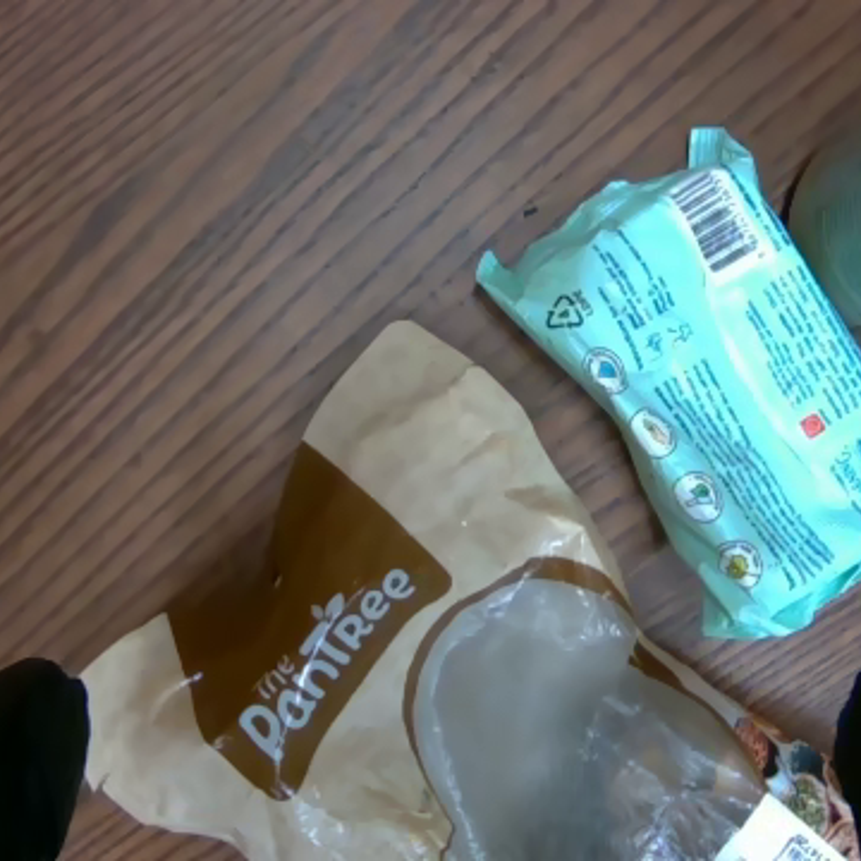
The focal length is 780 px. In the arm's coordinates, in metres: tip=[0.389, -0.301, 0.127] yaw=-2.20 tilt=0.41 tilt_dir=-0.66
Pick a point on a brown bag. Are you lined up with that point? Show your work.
Brown bag: at (364, 587)
Where the gripper would land: (440, 550)
Offset right in the picture ~ -0.018 m
Offset up in the picture ~ -0.007 m
Picture right, in the arm's axes = (cos(yaw), sin(yaw)) = (cos(-2.20), sin(-2.20)) = (-0.589, -0.808)
Picture up, in the arm's axes = (-sin(yaw), cos(yaw)) = (0.808, -0.589)
Move = offset right * picture right + offset up * picture up = -0.018 * (-0.589, -0.808) + (-0.007) * (0.808, -0.589) = (0.005, 0.019) m
New position = tip + move = (0.389, -0.301) + (0.005, 0.019) = (0.394, -0.282) m
Distance to move = sqrt(0.005**2 + 0.019**2) = 0.01965 m
Lined up (within 0.02 m)? 0.01965 < 0.02, so yes
